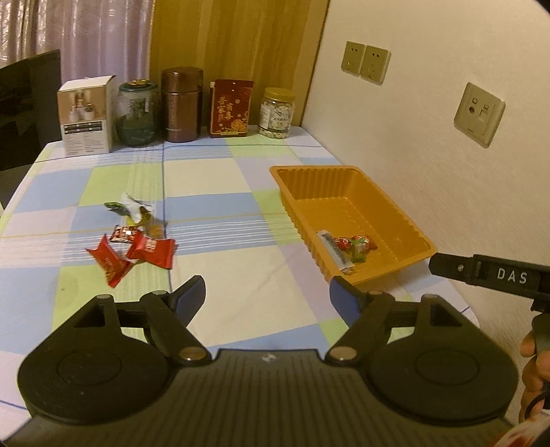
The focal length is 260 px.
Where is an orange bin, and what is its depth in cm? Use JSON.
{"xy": [339, 200], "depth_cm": 53.5}
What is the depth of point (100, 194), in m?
0.430
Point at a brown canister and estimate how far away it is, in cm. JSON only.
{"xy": [180, 83], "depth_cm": 54.6}
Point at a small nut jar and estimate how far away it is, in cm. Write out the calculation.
Pixel: (277, 101)
Edge pixels: (259, 110), (293, 115)
Size in pixels = sqrt((293 - 259)^2 + (115 - 110)^2) = 34 px
Actual size: about 9.6 cm
Distance = focal length * actual size / size in pixels = 260 * 9.6 / 34 = 73.4 cm
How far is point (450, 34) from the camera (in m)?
0.294
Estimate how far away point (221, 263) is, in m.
0.365
